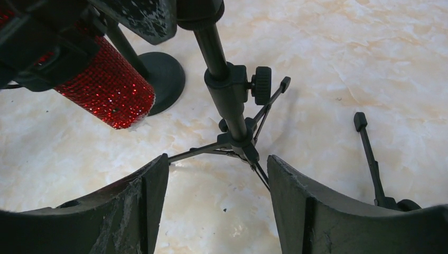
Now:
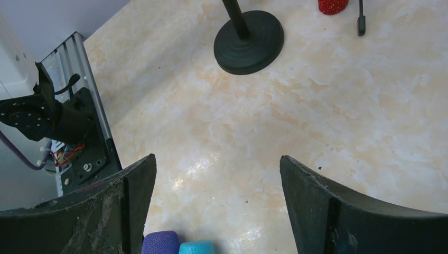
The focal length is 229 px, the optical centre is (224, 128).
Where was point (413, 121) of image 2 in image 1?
[299, 154]
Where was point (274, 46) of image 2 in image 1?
[175, 87]
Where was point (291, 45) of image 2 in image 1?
[191, 86]
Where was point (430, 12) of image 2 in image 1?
[300, 60]
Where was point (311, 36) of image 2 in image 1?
hidden
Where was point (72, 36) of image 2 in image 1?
out of view
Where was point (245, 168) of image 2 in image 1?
hidden
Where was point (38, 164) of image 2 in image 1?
out of view
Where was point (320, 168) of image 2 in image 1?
[225, 210]
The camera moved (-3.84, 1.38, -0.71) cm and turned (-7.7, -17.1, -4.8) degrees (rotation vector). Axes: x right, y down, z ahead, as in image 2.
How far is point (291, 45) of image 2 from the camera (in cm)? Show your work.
Match in image 1: (191, 86)
Lens distortion: small
Corrected for the turn = (191, 86) rotated by (7.7, 17.1, 4.8) degrees = (265, 53)
Disparity in x = 265 - 291 = -26 px
Pixels from centre = 265 - 224 = 41 px
Depth = (focal length * move right - pixels from centre * move ahead) / disparity = (229 * (-3.84) - 41 * (-0.71)) / (-26) = (-879.36 - (-29.11)) / (-26) = -850.25 / (-26) = 32.7 cm
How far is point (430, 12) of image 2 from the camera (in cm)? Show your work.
Match in image 1: (300, 60)
Lens distortion: small
Corrected for the turn = (300, 60) rotated by (7.7, 17.1, 4.8) degrees = (403, 21)
Disparity in x = 403 - 430 = -27 px
Pixels from centre = 403 - 224 = 179 px
Depth = (focal length * move right - pixels from centre * move ahead) / disparity = (229 * (-3.84) - 179 * (-0.71)) / (-27) = (-879.36 - (-127.09)) / (-27) = -752.27 / (-27) = 27.9 cm
